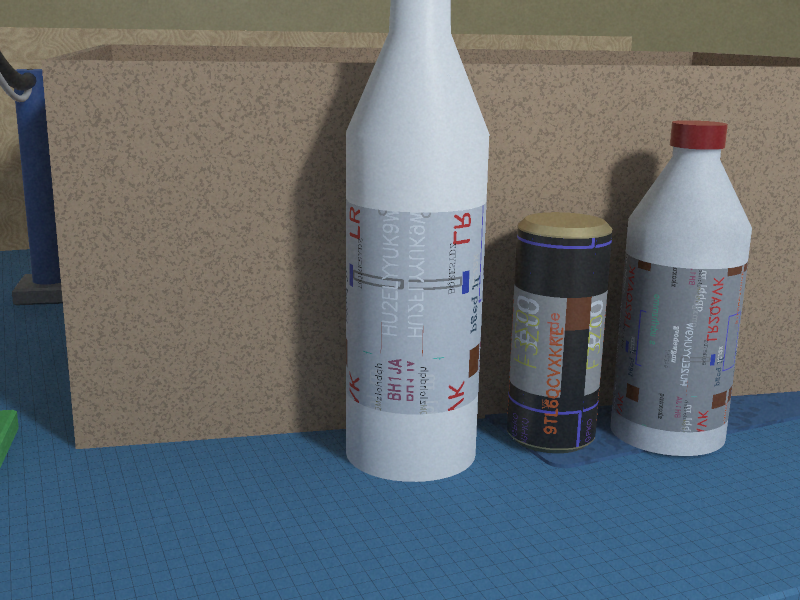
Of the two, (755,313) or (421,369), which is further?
(755,313)

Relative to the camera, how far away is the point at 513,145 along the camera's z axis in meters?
0.550

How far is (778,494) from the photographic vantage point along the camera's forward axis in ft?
1.655

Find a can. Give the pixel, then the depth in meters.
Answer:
(558, 330), 0.518 meters

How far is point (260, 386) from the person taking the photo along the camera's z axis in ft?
1.829

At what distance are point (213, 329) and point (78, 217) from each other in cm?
9.7

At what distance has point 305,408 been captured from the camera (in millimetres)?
568

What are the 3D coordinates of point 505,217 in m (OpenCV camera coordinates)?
(0.064, -0.050, 0.562)

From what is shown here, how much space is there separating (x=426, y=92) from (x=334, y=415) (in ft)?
0.700

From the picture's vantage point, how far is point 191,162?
51.2 centimetres

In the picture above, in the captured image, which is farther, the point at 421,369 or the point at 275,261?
the point at 275,261

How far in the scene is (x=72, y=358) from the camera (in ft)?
1.733

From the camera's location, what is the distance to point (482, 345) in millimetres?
582

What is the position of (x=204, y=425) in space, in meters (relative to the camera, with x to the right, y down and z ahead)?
(-0.117, 0.075, 0.557)

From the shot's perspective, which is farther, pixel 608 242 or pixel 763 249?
pixel 763 249

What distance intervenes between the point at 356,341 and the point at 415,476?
0.081 metres

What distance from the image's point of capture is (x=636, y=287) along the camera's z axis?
534mm

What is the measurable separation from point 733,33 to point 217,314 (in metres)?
3.432
